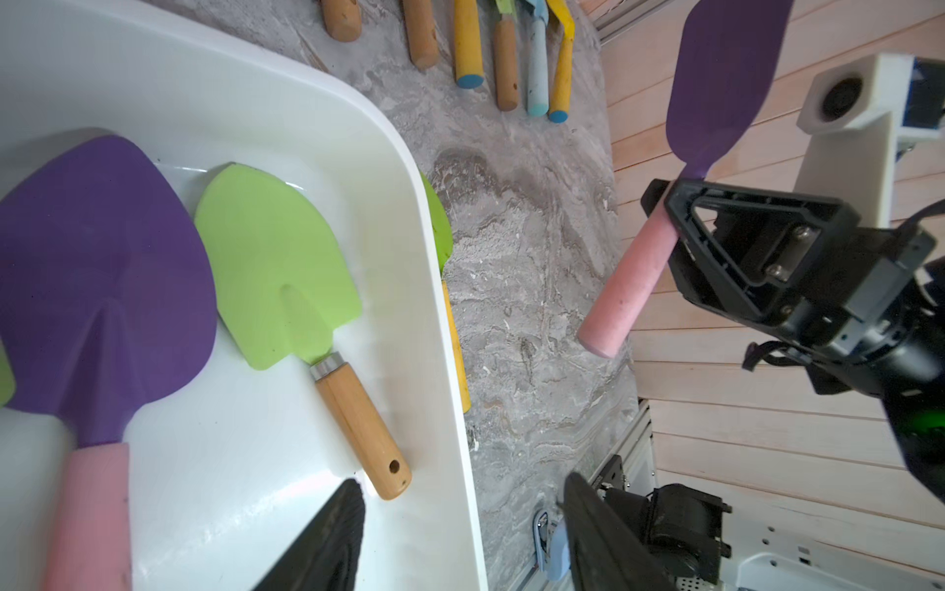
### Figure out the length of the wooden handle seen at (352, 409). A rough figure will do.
3 inches

